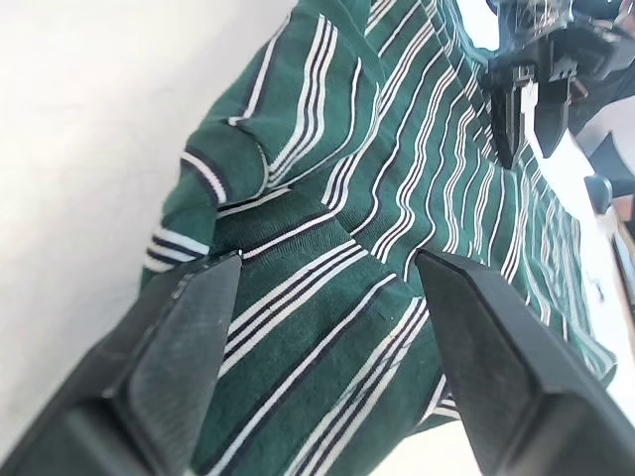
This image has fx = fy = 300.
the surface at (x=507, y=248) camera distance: 25.4 cm
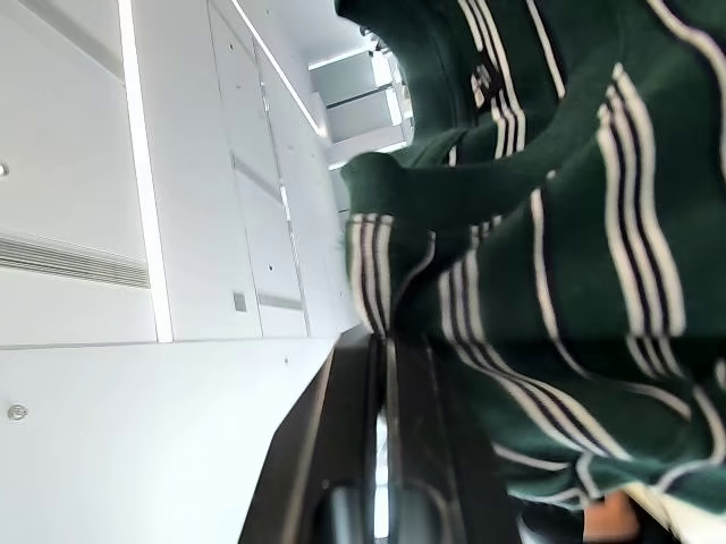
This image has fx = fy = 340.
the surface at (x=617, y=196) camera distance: 7.8 cm
